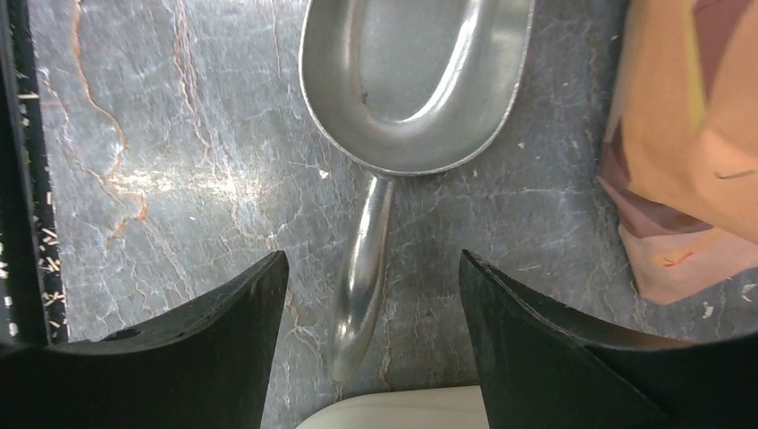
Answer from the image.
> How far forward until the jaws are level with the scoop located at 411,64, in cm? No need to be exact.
8 centimeters from the fingertips.
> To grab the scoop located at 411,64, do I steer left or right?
Going by the photo, right.
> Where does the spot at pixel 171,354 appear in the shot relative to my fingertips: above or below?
In the shot, the spot at pixel 171,354 is below the fingertips.
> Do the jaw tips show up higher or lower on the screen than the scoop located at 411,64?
The jaw tips are lower in the picture.
